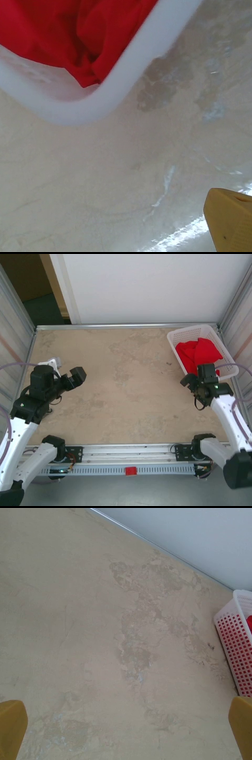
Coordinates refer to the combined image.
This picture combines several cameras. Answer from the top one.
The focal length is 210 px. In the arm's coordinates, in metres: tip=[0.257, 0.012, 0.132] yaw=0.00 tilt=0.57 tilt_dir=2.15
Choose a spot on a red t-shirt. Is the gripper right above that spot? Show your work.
Red t-shirt: at (59, 31)
Going straight down, the gripper lands at: (139, 155)
Gap right in the picture ≈ -0.045 m
Gap up in the picture ≈ 0.098 m
Picture right, in the arm's axes = (cos(yaw), sin(yaw)) = (cos(0.00), sin(0.00)) = (1.000, 0.000)
Picture up, in the arm's axes = (-sin(yaw), cos(yaw)) = (0.000, 1.000)
Move = gap right · picture right + gap up · picture up = -0.045 · (1.000, 0.000) + 0.098 · (0.000, 1.000) = (-0.045, 0.098) m
Target = tip + move = (0.257, 0.012) + (-0.045, 0.098) = (0.212, 0.110) m
Length of the move = √((-0.045)² + 0.098²) = 0.108 m
Lined up (within 0.02 m)? 0.108 ≥ 0.02, so no
